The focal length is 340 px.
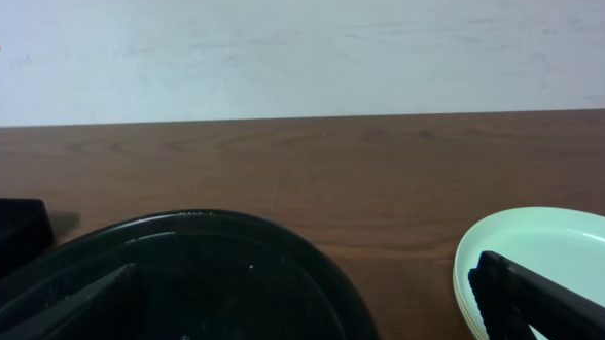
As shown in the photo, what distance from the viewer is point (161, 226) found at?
0.356 meters

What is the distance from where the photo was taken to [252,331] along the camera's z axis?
26.0 centimetres

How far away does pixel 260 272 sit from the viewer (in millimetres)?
306

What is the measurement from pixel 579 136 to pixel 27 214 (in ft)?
2.327

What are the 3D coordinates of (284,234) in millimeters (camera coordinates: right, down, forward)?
(-18, 63, 328)

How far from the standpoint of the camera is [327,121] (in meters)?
0.591

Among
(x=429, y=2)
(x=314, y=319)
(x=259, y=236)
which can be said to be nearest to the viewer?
(x=314, y=319)

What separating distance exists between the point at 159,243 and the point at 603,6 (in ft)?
2.197

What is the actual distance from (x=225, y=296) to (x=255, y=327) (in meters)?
0.043

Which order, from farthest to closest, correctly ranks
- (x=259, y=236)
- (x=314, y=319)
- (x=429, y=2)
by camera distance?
(x=429, y=2) → (x=259, y=236) → (x=314, y=319)

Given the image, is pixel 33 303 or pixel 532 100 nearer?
pixel 33 303

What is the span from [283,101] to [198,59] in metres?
0.163

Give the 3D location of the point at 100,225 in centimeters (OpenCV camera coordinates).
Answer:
(-23.8, 6.5, 39.1)

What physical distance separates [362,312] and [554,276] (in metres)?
0.165

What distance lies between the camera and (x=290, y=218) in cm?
37.4

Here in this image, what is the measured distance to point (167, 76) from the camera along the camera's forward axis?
591mm

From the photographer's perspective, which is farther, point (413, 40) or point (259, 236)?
point (413, 40)

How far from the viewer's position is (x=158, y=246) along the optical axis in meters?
0.341

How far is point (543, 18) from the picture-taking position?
1.598 feet

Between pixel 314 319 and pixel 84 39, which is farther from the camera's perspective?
pixel 84 39

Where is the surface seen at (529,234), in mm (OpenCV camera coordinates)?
(208, 59, 306)

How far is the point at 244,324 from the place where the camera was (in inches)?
10.49

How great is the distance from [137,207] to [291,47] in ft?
1.099
